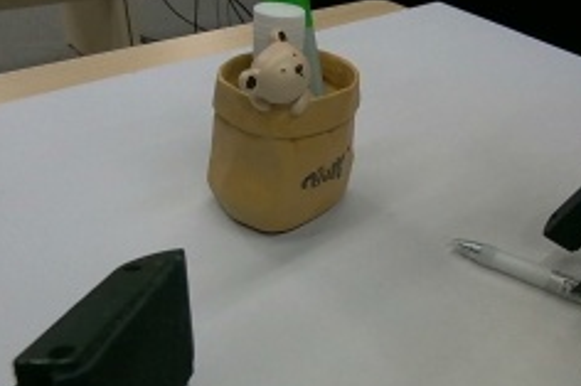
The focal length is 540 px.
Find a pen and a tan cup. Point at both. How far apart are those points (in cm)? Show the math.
Pen: at (478, 252), depth: about 29.4 cm
Tan cup: at (281, 153), depth: about 26.7 cm
Offset across the image: about 11.6 cm
Depth offset = 29.4 - 26.7 = 2.7 cm
Straight-line distance = sqrt(offset across the image^2 + depth offset^2) = sqrt(11.6^2 + 2.7^2) = 11.9 cm
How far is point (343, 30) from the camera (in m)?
0.56
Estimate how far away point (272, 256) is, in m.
0.29
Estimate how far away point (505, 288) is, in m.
0.28
